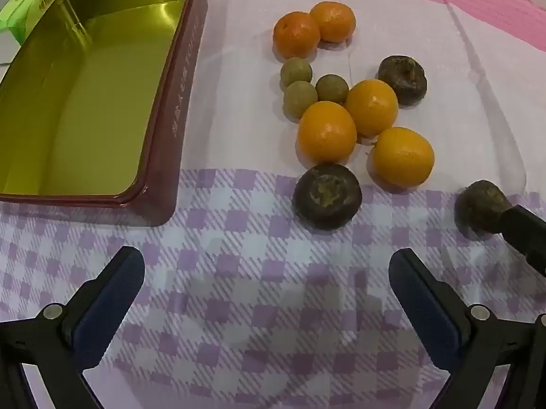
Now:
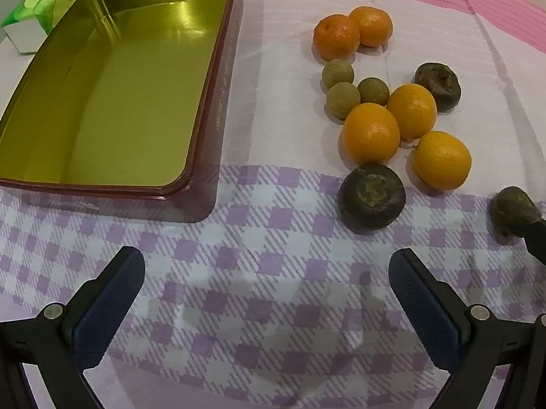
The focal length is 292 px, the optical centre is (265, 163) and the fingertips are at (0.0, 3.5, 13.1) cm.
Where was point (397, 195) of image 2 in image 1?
[352, 195]
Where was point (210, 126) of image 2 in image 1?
[164, 132]
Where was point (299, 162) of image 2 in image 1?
[255, 164]
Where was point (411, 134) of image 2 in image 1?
[370, 130]
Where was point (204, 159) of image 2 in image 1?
[160, 165]
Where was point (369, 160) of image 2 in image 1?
[325, 159]
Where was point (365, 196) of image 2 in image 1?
[317, 197]
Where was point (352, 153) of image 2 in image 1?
[307, 153]
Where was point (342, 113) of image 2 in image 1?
[299, 113]
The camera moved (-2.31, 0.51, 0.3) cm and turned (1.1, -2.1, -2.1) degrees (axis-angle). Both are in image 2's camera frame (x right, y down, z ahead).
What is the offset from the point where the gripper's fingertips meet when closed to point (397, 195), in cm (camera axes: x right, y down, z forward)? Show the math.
Same point in image 1: (352, 195)
Lens distortion: too large to triangulate
Depth ≈ 16.9 cm
Right of the camera ≈ 8.3 cm
Down from the camera ≈ 2.0 cm
Offset = (right, down, depth) - fingertips = (8.3, 2.0, 16.9) - (0.0, 3.5, 13.1) = (8.3, -1.5, 3.8) cm
Between the fingers? no
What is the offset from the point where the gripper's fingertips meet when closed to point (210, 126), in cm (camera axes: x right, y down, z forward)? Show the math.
Same point in image 1: (164, 132)
Lens distortion: too large to triangulate
Depth ≈ 17.4 cm
Right of the camera ≈ -3.4 cm
Down from the camera ≈ -2.3 cm
Offset = (right, down, depth) - fingertips = (-3.4, -2.3, 17.4) - (0.0, 3.5, 13.1) = (-3.4, -5.8, 4.3) cm
Between the fingers? no
